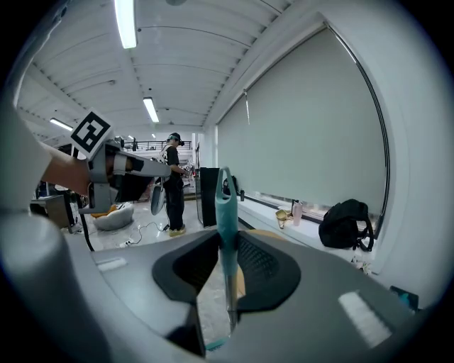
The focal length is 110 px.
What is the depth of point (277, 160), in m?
1.325
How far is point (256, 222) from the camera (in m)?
1.487
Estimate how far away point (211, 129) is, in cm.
335.8
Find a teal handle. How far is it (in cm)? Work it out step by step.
Position in the image: (225, 204)
Edges: (216, 221), (237, 221)
Span in the image = 237 - 216 = 21 px
Real span ≈ 2.1 cm
Distance = focal length * real span / span in the image = 110 * 2.1 / 21 = 11.0 cm
